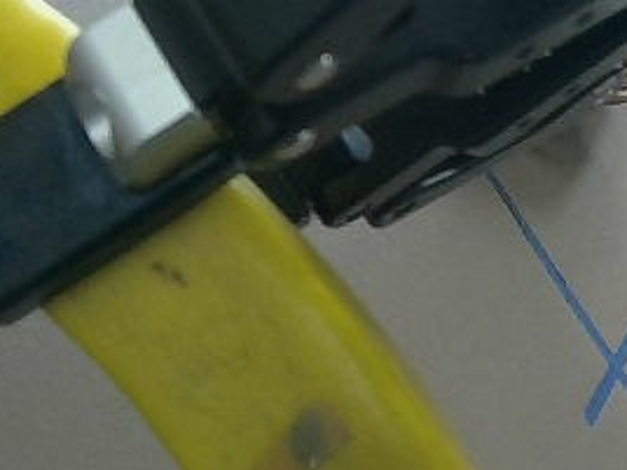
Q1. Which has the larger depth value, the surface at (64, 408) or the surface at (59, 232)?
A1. surface at (64, 408)

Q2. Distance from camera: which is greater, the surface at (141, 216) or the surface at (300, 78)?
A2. surface at (141, 216)

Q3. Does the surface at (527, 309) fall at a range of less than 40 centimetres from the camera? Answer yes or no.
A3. no

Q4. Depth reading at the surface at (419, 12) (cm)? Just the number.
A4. 12.9

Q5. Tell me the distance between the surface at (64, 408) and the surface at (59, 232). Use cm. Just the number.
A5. 26.3

